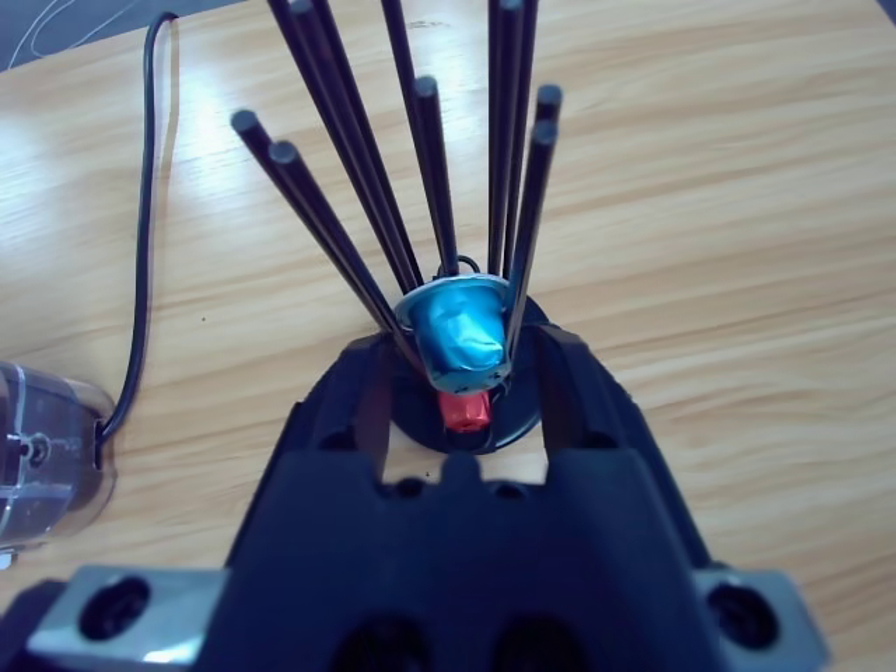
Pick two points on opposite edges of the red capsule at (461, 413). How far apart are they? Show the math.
Physical size ≈ 2.5 cm
Edges: (440, 413), (490, 413)
Apparent size = 490 − 440 = 50 px
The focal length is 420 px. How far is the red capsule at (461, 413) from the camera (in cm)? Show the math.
Distance = focal length × physical size ÷ apparent size = 420 × 2.5 ÷ 50 = 21.0 cm
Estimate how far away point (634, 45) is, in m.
0.313
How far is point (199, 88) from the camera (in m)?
0.325
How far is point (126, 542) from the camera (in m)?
0.234
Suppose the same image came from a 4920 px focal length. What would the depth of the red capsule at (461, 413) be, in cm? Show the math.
Distance = focal length × physical size ÷ apparent size = 4920 × 2.5 ÷ 50 = 246.0 cm
